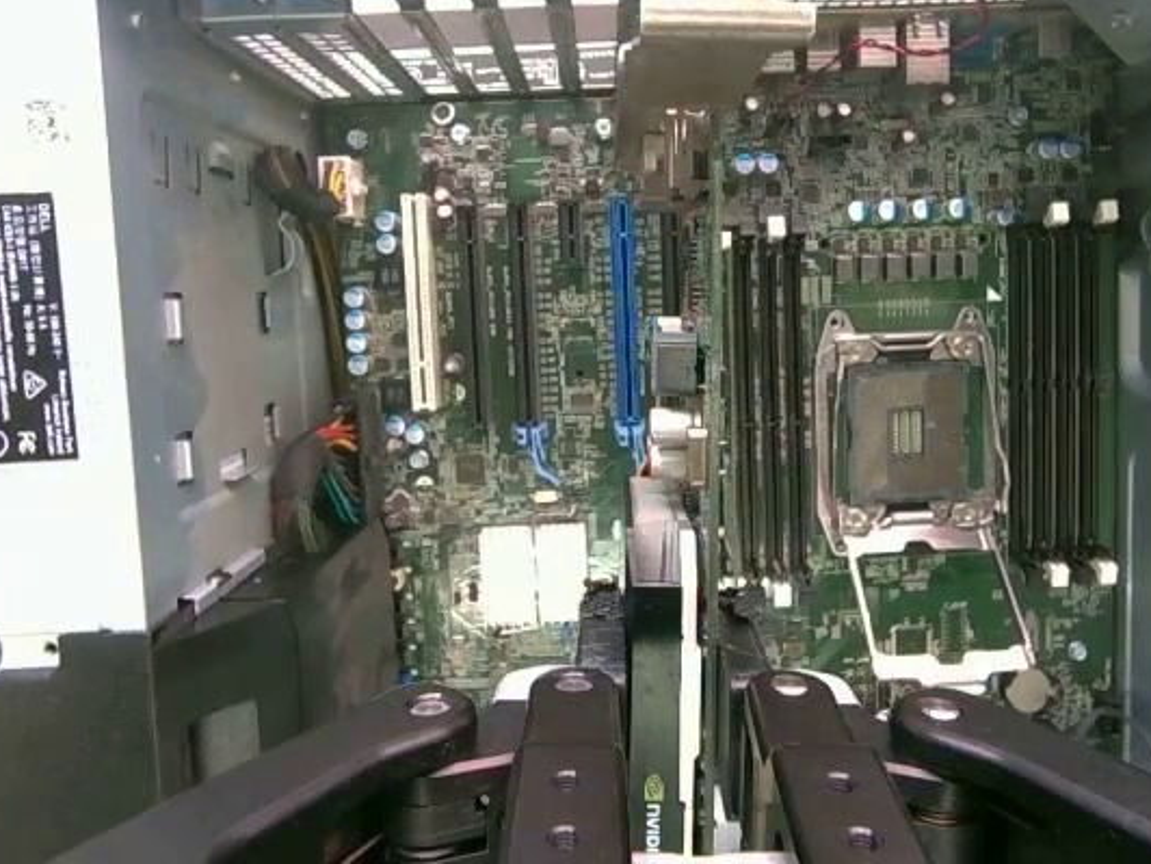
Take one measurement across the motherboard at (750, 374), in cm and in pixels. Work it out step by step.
True size ≈ 31.6 cm
Opposite edges: (352, 377), (1112, 373)
Size in the image = √((1112 − 352)² + (377 − 373)²) = 760 px
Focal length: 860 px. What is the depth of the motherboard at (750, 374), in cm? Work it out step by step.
Depth = focal length × true size / size in the image = 860 × 31.6 / 760 = 35.8 cm
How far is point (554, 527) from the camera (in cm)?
35.3
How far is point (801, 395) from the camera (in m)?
0.354
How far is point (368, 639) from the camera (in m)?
0.304
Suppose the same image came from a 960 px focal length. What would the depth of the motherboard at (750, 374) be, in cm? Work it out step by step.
Depth = focal length × true size / size in the image = 960 × 31.6 / 760 = 39.9 cm
